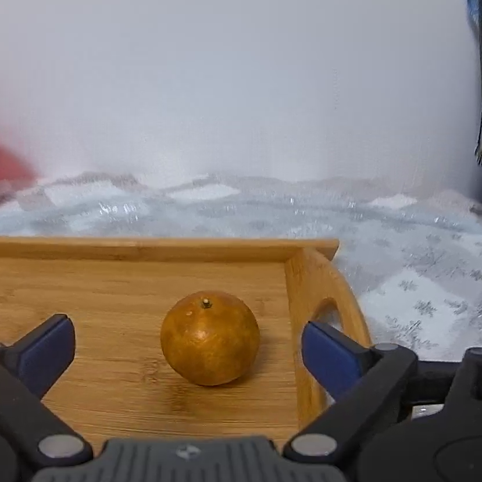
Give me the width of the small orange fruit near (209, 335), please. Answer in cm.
around 5.3 cm
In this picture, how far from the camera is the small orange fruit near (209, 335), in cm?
around 21.3 cm
